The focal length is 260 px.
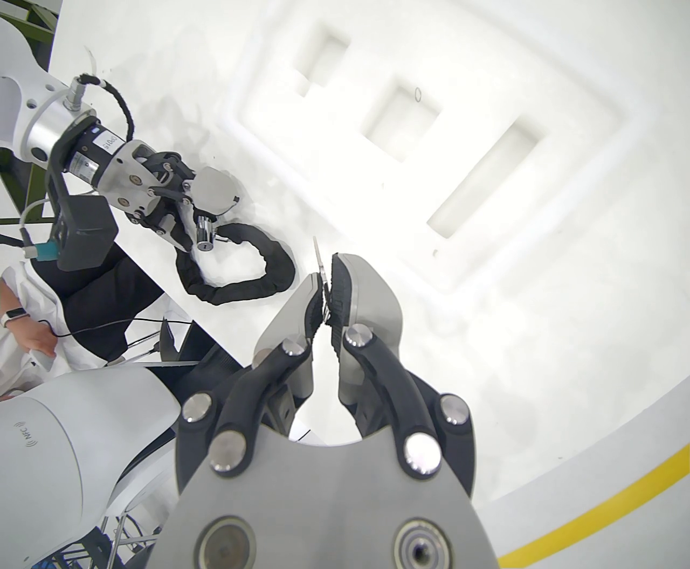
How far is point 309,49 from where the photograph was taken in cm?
22.5

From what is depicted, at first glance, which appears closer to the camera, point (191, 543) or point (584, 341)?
point (191, 543)

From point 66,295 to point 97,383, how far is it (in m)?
0.48

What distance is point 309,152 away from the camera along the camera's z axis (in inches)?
9.60

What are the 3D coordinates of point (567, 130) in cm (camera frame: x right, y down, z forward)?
(16.4, -10.1, 16.5)

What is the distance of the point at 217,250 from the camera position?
0.36 meters

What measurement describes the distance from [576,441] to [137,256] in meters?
0.64

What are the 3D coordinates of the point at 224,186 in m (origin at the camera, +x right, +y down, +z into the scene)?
(-0.115, -0.093, 0.271)

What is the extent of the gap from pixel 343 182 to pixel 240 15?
240 mm

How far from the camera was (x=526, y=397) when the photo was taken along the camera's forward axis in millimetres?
245

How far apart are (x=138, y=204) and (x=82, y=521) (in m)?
0.42

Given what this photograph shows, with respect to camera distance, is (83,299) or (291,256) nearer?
(291,256)

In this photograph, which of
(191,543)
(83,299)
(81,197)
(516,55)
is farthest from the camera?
(83,299)

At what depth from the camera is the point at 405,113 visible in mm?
208

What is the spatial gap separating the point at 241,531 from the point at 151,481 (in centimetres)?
54.3

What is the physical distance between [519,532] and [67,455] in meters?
0.58

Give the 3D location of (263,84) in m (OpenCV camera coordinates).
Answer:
(-0.068, -0.184, 0.244)

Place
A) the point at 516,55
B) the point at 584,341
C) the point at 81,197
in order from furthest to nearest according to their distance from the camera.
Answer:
1. the point at 584,341
2. the point at 81,197
3. the point at 516,55

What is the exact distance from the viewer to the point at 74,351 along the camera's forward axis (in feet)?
2.22

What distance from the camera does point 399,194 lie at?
223 mm

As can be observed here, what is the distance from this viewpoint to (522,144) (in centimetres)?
18.1

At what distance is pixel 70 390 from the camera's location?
14.38 inches

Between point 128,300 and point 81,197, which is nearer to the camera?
point 81,197
